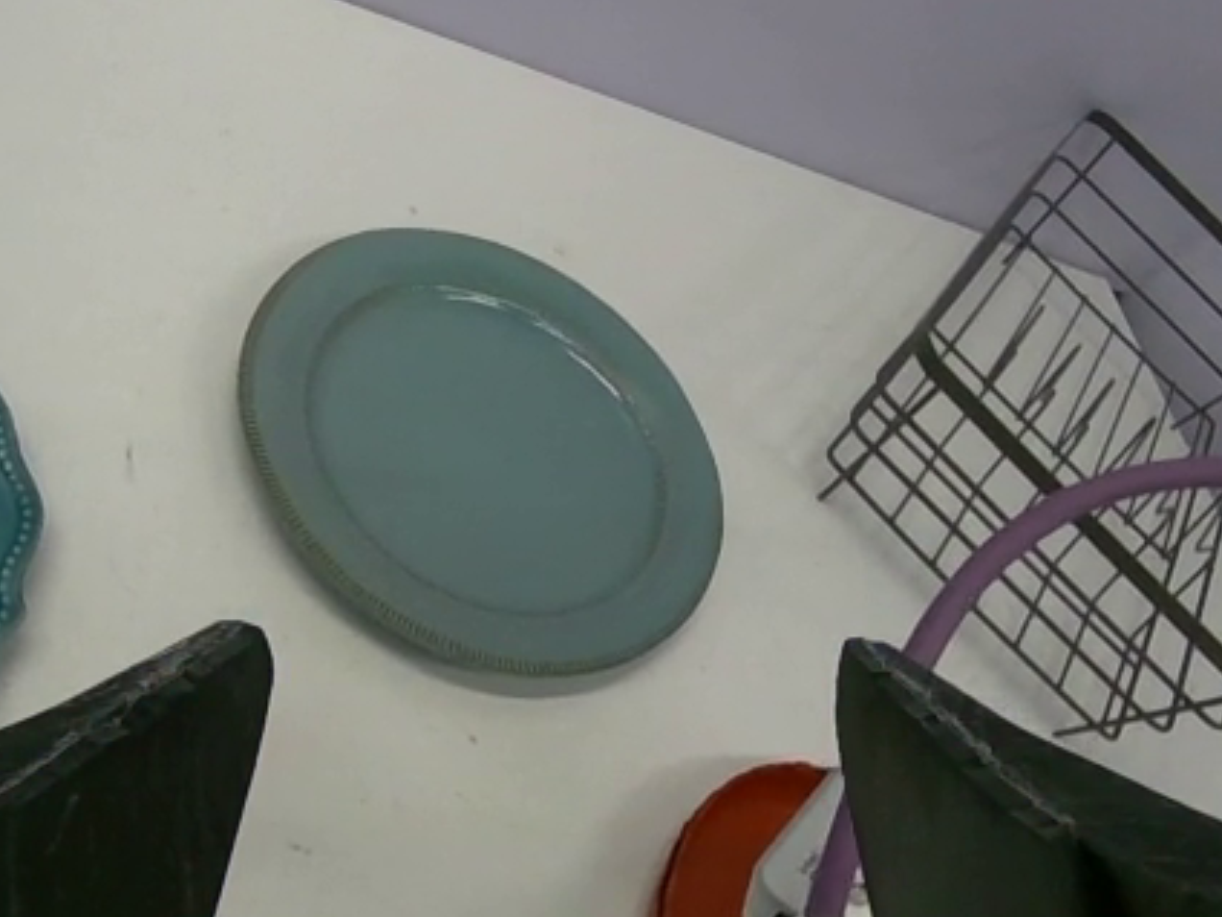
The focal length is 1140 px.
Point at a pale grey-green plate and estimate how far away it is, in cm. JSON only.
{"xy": [485, 457], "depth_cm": 47.8}
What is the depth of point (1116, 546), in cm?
50.7
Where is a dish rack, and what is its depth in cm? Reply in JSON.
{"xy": [1113, 333], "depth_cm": 85.1}
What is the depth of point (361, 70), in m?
0.58
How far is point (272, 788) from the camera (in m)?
0.37
